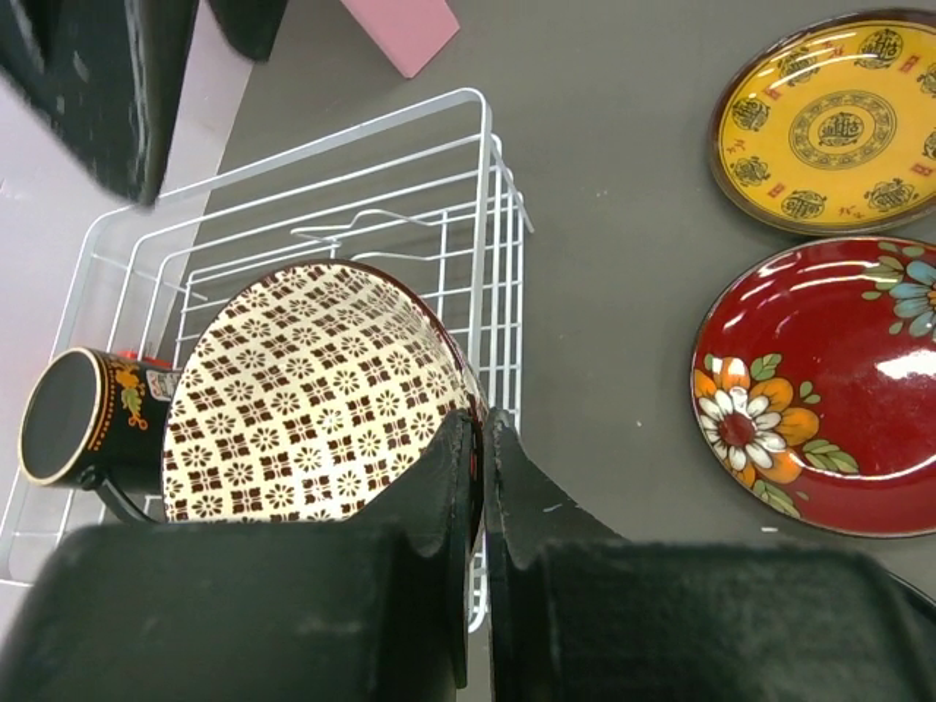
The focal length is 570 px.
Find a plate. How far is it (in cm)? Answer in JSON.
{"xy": [813, 359], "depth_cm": 31.2}
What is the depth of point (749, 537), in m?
0.033
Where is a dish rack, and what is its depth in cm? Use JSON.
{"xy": [411, 193], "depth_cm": 49.8}
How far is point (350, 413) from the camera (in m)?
0.204
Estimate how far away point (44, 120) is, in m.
0.127
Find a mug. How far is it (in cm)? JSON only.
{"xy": [95, 413], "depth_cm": 38.9}
